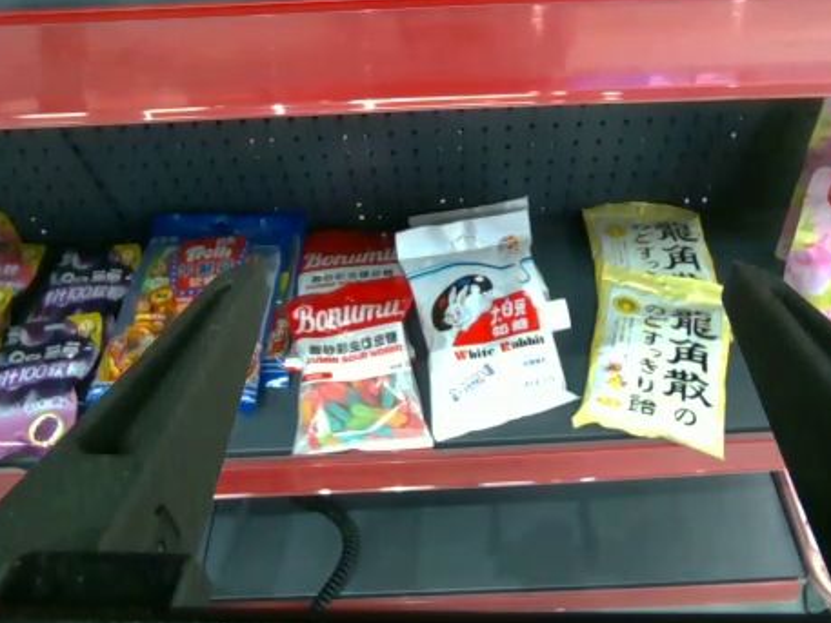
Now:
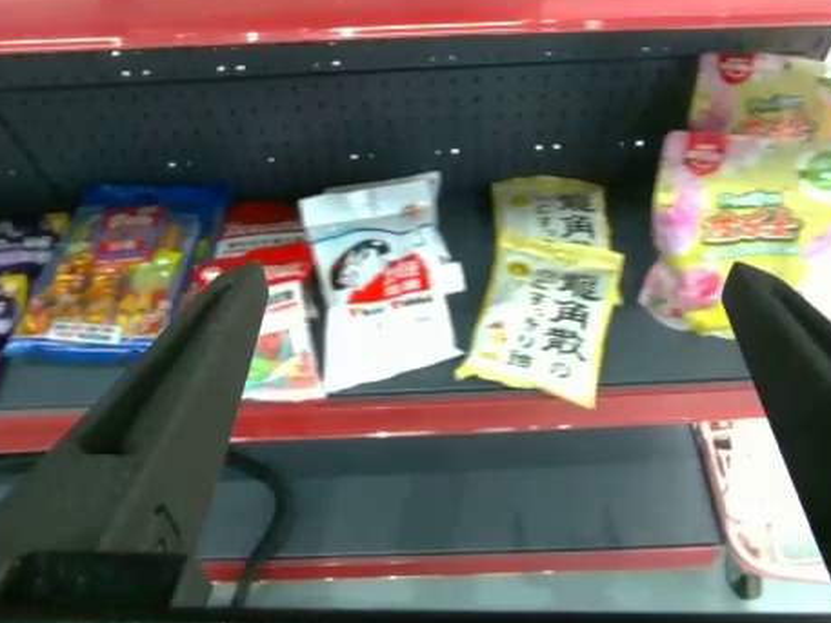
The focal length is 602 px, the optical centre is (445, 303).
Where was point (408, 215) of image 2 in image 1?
[507, 247]
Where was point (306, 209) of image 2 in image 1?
[399, 242]
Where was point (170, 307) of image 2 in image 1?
[260, 349]
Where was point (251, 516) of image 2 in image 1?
[323, 557]
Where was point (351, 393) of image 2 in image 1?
[460, 442]
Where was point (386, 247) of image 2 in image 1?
[489, 284]
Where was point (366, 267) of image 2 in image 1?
[470, 306]
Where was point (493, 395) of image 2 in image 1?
[614, 443]
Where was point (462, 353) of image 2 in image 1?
[577, 398]
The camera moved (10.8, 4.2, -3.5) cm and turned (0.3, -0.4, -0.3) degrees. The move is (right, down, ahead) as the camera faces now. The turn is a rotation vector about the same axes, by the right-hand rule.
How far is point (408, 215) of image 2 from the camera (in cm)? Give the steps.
Same point in image 1: (507, 247)
Lens distortion: small
With the camera's turn undone = (507, 247) rotated by (-0.3, 0.4, 0.3) degrees = (512, 250)
Shift in x = 512 − 408 = 104 px
Pixels from centre = 512 − 445 = 67 px
Depth = (focal length × move right − pixels from centre × move ahead) / shift = (602 × 10.8 − 67 × (-3.5)) / 104 = (6501.6 − (-234.5)) / 104 = 6736.1 / 104 = 64.8 cm
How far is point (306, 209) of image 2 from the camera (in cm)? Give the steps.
Same point in image 1: (399, 242)
Lens distortion: small
With the camera's turn undone = (399, 242) rotated by (-0.3, 0.4, 0.3) degrees = (404, 245)
Shift in x = 404 − 306 = 98 px
Pixels from centre = 404 − 445 = -41 px
Depth = (focal length × move right − pixels from centre × move ahead) / shift = (602 × 10.8 − (-41) × (-3.5)) / 98 = (6501.6 − 143.5) / 98 = 6358.1 / 98 = 64.9 cm
